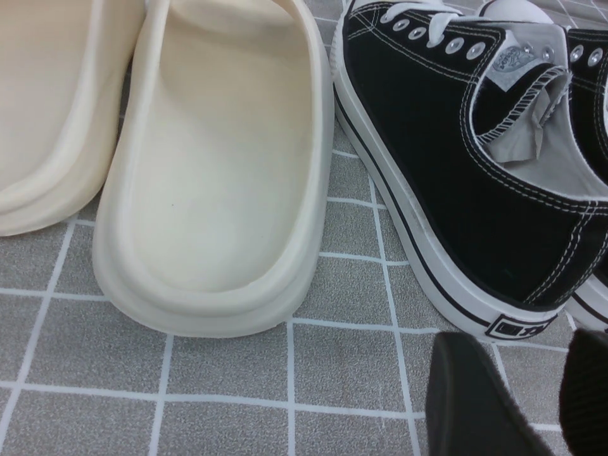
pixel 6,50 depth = 29.8 cm
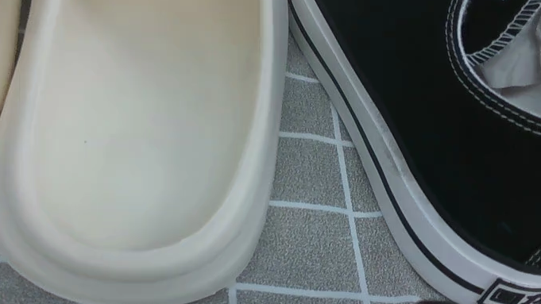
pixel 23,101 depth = 21.9 cm
